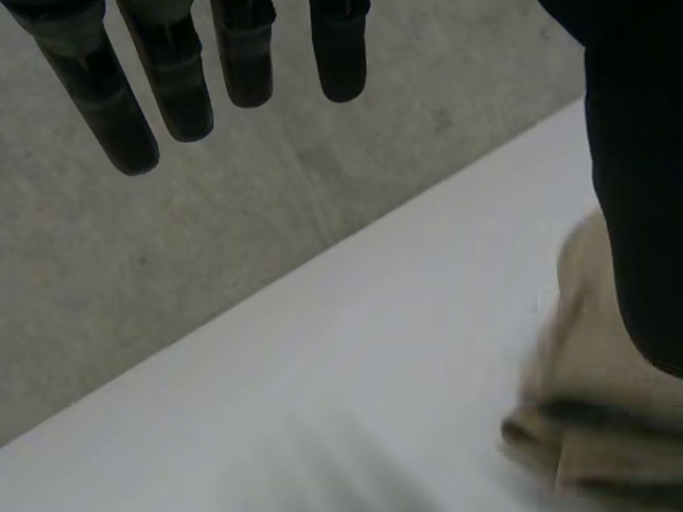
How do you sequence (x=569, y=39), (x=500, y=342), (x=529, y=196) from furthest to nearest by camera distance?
(x=569, y=39)
(x=529, y=196)
(x=500, y=342)

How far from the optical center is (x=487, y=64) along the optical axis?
2.548ft

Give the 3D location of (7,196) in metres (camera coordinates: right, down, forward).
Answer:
(-0.342, -0.060, 0.590)

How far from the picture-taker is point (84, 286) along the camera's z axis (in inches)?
24.80

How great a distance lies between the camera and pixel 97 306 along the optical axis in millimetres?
639

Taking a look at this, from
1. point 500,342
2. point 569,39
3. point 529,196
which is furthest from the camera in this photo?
point 569,39

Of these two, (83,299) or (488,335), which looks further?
(83,299)

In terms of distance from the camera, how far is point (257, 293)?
698mm

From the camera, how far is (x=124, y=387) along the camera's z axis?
24.40 inches

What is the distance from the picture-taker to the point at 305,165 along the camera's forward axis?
0.704m

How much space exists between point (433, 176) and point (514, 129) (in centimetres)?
14.5

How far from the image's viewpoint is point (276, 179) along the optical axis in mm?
692

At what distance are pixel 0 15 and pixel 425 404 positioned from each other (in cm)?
54.1

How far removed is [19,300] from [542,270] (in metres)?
0.531

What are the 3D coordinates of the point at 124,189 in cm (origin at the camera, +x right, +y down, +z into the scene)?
(-23.7, -7.2, 63.0)

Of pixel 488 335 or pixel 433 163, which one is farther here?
pixel 433 163

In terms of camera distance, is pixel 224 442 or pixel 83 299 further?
pixel 83 299

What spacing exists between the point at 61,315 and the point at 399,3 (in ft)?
1.779

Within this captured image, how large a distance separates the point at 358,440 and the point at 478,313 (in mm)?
141

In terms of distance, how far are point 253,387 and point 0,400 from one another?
12.58 inches

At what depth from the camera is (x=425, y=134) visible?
75.8cm

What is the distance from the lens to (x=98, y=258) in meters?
0.632

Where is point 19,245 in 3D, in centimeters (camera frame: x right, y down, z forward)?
(-33.8, -1.0, 60.1)
